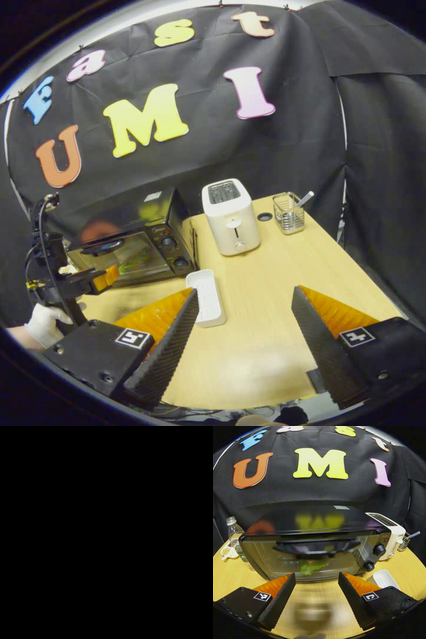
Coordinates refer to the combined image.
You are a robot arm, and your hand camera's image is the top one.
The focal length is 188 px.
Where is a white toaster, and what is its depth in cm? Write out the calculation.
Pixel: (230, 217)
Endpoints: (209, 223), (253, 210)
Apparent size = √((253 - 209)² + (223 - 210)²) = 46 px
Actual size ≈ 11.7 cm
Distance = focal length × actual size / apparent size = 188 × 11.7 / 46 = 47.8 cm
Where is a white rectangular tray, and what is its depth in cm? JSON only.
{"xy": [207, 290], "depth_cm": 41.7}
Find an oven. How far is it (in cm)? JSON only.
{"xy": [129, 245], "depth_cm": 39.6}
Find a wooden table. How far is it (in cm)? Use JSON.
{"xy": [283, 277], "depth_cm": 42.4}
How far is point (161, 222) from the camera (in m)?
0.383
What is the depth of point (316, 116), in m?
0.715
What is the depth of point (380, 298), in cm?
28.6
